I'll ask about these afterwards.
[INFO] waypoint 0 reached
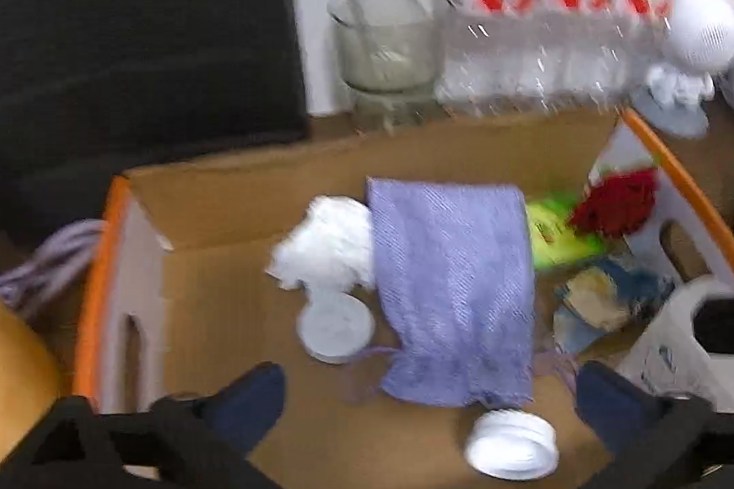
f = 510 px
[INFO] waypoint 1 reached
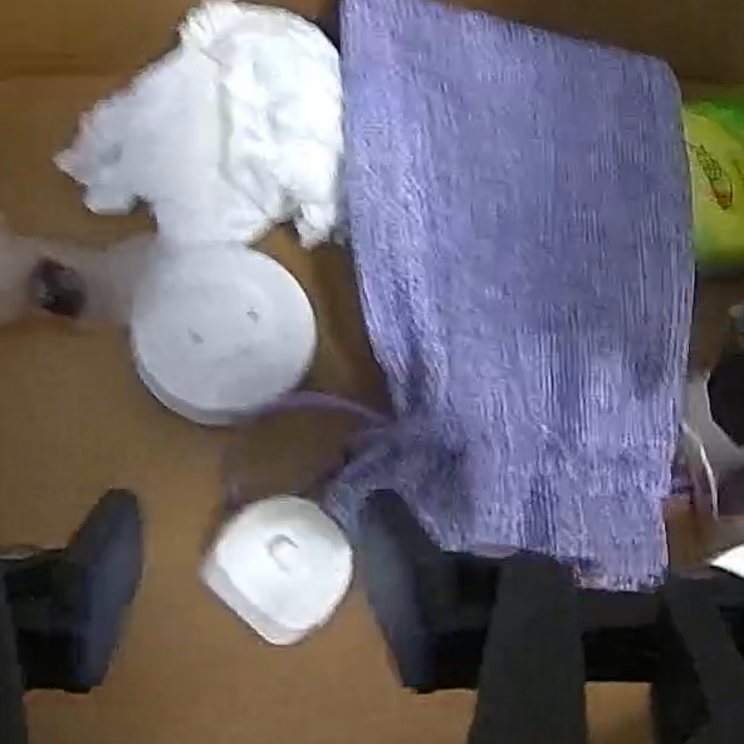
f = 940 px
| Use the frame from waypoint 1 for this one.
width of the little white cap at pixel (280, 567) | 0.029 m |
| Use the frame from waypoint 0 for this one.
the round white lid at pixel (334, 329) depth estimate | 0.269 m |
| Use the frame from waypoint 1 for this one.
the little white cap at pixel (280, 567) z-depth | 0.180 m |
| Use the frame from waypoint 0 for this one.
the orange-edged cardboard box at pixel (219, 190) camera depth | 0.283 m |
